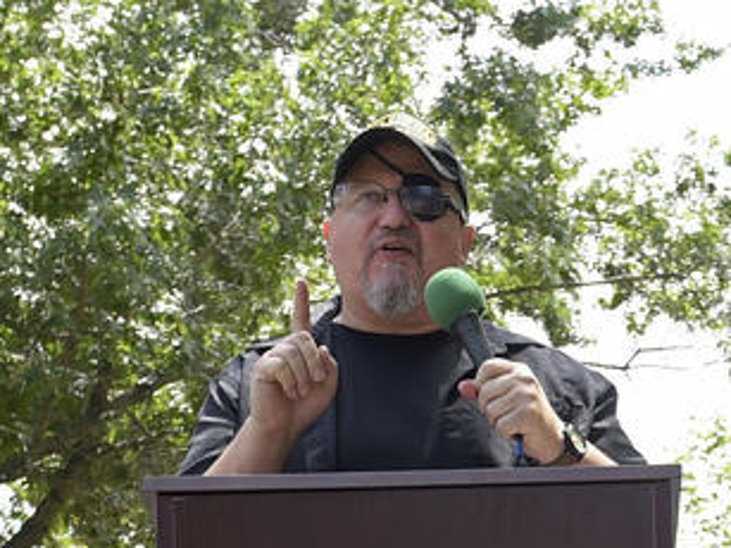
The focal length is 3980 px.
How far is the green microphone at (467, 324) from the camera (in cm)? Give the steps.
Opposite edges: (427, 280), (524, 451)
Actual size parallel to the image plane ≈ 33.3 cm
Apparent size = √((524 − 427)² + (451 − 280)²) = 197 px
Depth = focal length × actual size / apparent size = 3980 × 33.3 / 197 = 672.8 cm
